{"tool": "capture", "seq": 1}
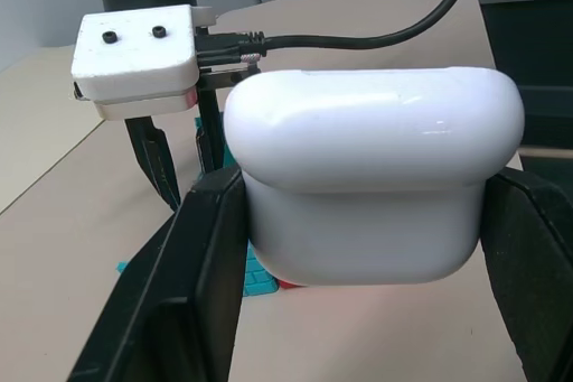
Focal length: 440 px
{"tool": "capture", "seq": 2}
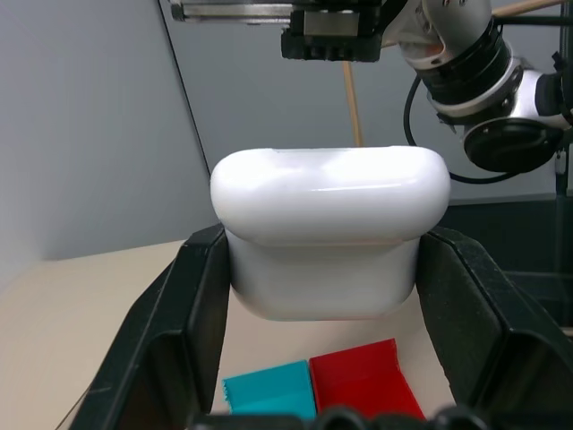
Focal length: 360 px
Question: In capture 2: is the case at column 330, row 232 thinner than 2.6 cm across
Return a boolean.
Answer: false

